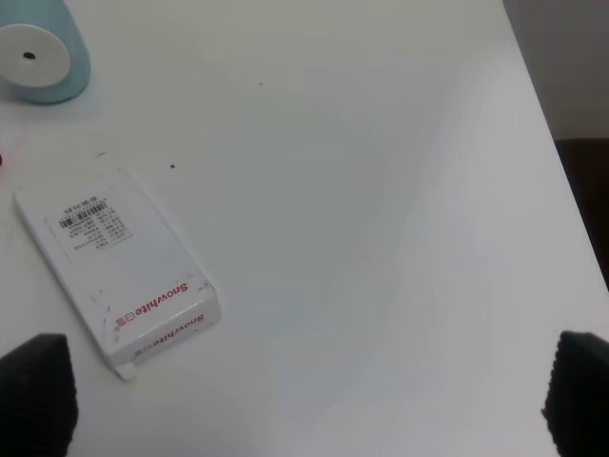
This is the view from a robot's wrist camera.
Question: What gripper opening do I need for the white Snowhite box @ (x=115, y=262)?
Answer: 70 millimetres.

